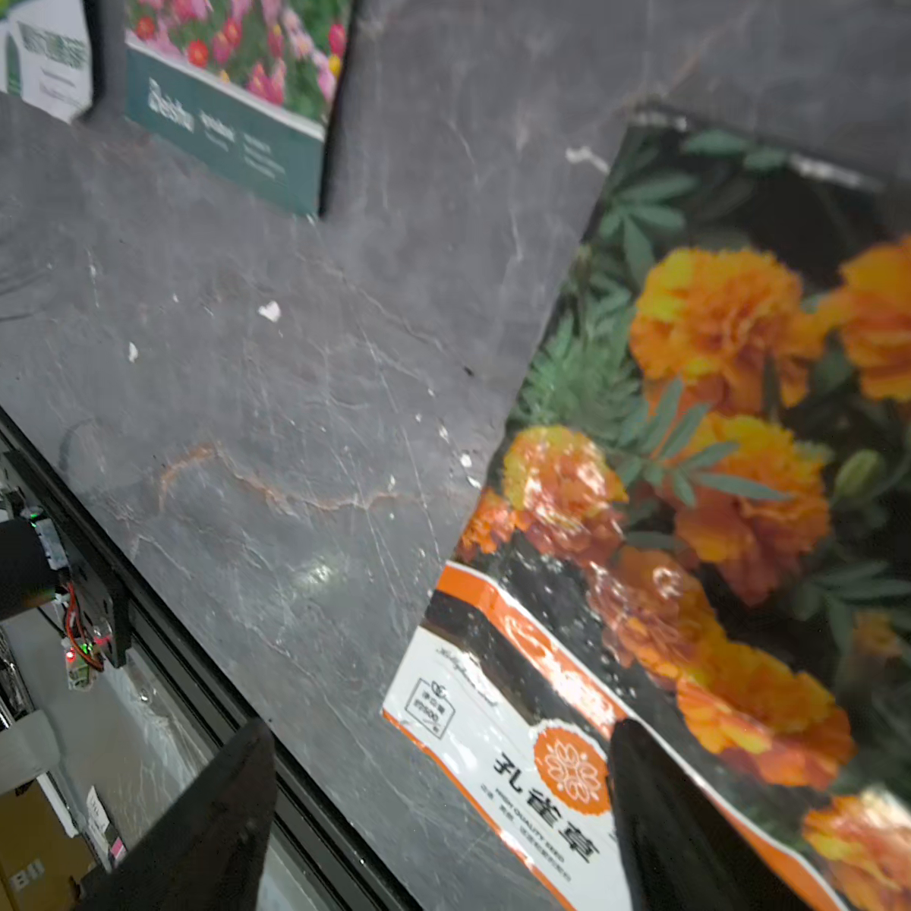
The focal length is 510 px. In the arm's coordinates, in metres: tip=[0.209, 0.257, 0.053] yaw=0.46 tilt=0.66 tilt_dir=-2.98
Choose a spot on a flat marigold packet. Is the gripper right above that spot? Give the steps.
Flat marigold packet: pixel (756, 473)
Going straight down, the gripper lands at: (554, 624)
Gap right in the picture ≈ 0.038 m
Gap up in the picture ≈ 0.046 m
Picture right, in the arm's axes = (cos(yaw), sin(yaw)) = (cos(0.46), sin(0.46)) = (0.896, 0.444)
Picture up, in the arm's axes = (-sin(yaw), cos(yaw)) = (-0.444, 0.896)
Move = gap right · picture right + gap up · picture up = 0.038 · (0.896, 0.444) + 0.046 · (-0.444, 0.896) = (0.014, 0.058) m
Target = tip + move = (0.209, 0.257) + (0.014, 0.058) = (0.223, 0.315) m
Distance to move = √(0.014² + 0.058²) = 0.060 m
Lined up (within 0.02 m)? 0.060 ≥ 0.02, so no
